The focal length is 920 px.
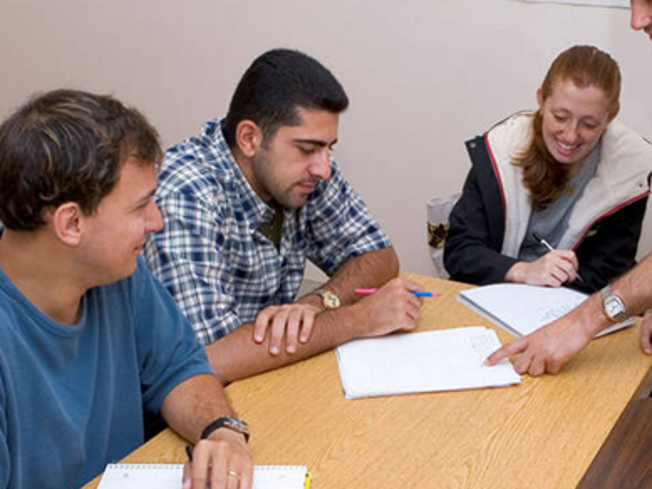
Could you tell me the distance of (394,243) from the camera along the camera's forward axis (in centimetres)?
361

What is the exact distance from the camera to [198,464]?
128cm

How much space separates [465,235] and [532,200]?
20 centimetres

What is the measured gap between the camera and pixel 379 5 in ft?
10.9

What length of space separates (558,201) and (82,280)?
57.9 inches

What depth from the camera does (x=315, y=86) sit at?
1.91 meters

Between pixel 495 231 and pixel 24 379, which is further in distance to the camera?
pixel 495 231

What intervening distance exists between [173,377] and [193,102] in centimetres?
250

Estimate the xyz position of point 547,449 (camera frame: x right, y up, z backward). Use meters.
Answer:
(0.34, -0.31, -1.39)

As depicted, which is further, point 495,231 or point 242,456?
point 495,231

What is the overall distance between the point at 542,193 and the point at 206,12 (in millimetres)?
1875

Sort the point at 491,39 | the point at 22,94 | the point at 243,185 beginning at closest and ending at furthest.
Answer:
the point at 243,185 → the point at 491,39 → the point at 22,94

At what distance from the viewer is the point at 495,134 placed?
8.00 feet

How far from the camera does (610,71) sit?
7.30ft

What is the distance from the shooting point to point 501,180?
7.82ft

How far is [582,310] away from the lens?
167 centimetres

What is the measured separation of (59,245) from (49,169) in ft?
0.36

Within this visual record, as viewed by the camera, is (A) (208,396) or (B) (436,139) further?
(B) (436,139)

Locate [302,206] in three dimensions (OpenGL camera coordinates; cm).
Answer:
(-5, 9, -209)

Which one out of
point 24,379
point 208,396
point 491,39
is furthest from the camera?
point 491,39

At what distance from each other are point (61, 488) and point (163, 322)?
31 centimetres

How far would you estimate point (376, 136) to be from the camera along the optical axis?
11.5 feet

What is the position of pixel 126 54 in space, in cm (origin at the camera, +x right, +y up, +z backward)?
(-85, 82, -399)
